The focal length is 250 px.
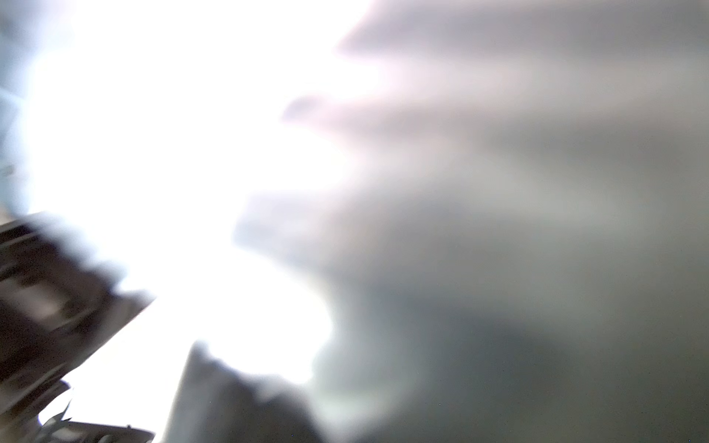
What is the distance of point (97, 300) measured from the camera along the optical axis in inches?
4.52

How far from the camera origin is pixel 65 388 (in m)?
0.12
